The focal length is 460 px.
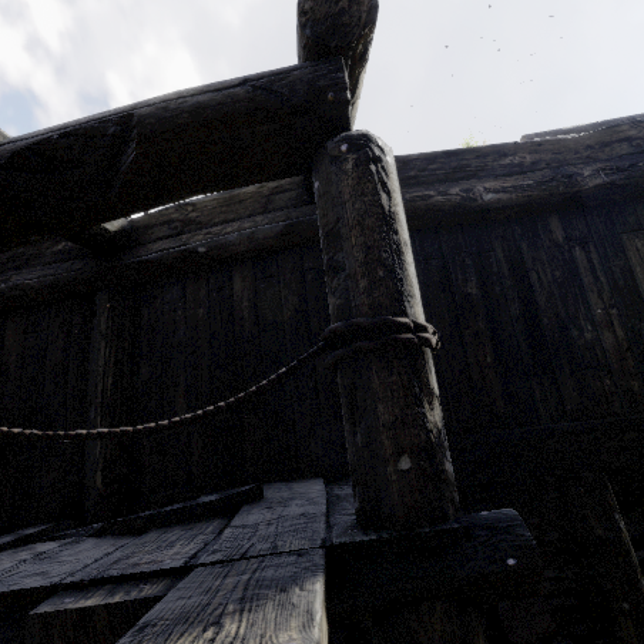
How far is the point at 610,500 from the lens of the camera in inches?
145

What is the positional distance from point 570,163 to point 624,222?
2.59ft

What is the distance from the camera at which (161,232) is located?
4.75 m

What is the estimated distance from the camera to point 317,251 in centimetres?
454

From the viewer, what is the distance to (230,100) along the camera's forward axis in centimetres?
228

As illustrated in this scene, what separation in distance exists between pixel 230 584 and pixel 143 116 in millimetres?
2128

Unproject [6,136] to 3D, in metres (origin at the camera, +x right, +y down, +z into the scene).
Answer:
(-1.98, -1.16, 2.91)

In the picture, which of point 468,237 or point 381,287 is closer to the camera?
point 381,287

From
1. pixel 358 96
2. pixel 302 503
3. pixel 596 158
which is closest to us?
pixel 302 503

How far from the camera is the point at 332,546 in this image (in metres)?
1.61

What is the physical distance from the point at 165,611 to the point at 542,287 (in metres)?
4.19

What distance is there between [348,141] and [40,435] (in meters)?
1.98

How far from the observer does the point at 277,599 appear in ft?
3.90

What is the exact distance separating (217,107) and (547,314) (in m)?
3.39

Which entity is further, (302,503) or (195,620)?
(302,503)

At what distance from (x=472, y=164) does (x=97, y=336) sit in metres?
4.08

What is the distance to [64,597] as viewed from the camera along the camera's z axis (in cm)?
151

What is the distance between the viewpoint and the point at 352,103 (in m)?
3.07

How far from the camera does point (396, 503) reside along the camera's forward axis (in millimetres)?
1730

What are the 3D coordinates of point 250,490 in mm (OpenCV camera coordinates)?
(-435, 1022, 2657)

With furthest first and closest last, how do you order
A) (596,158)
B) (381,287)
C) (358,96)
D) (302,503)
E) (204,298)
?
(596,158) → (204,298) → (358,96) → (302,503) → (381,287)

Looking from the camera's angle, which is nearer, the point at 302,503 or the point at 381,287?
the point at 381,287

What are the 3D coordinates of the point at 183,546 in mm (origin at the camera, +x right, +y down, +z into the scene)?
(-632, 1021, 1963)
